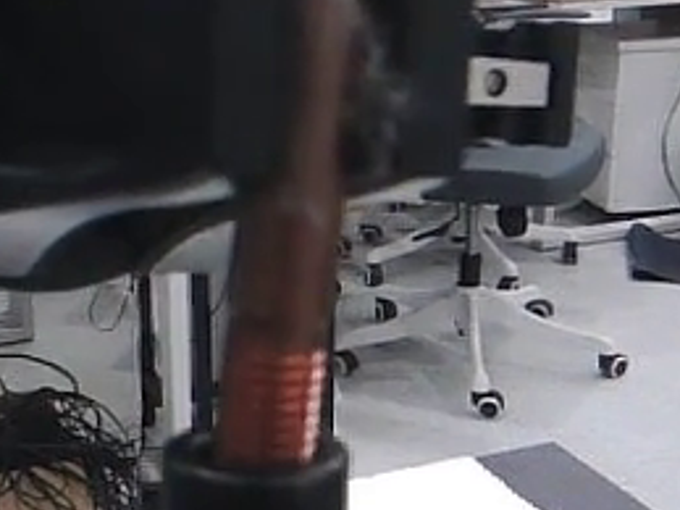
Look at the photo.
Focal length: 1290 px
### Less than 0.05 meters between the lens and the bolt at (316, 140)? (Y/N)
N

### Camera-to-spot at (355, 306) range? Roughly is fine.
3.1 meters

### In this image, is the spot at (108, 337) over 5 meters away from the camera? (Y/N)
N

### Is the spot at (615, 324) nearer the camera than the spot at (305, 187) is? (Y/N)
N

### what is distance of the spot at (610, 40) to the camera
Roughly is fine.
3.6 meters

